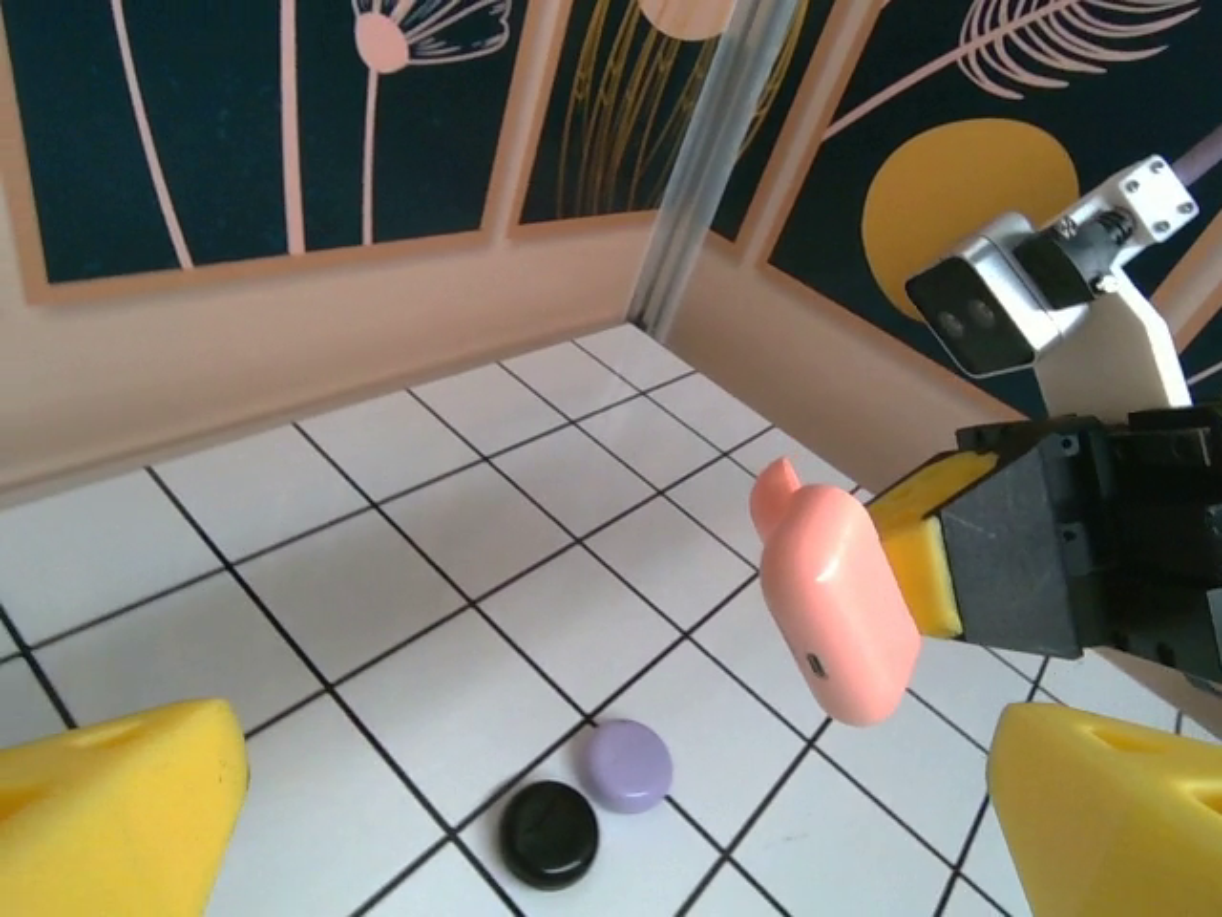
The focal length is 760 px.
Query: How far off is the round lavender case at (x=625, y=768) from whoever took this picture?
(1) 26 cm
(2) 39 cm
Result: 2
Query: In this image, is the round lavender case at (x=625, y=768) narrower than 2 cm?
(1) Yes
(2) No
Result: 2
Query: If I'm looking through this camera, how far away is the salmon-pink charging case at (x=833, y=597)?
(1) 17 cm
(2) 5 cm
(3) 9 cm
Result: 1
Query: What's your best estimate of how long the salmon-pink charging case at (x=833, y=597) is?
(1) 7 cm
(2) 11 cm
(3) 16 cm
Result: 1
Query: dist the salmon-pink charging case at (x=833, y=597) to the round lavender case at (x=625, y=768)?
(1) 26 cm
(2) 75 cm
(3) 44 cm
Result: 1
